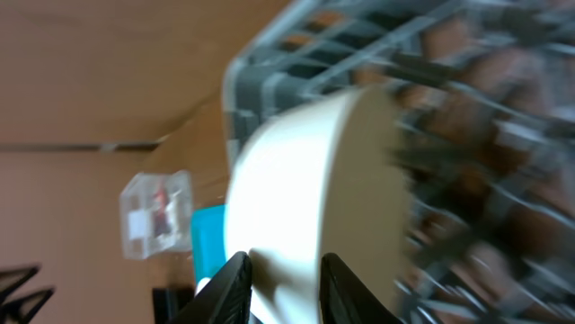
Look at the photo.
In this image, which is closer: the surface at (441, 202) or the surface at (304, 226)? the surface at (304, 226)
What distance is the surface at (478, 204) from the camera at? 193 millimetres
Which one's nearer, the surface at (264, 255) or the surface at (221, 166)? the surface at (264, 255)
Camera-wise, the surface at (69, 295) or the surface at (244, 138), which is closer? the surface at (244, 138)
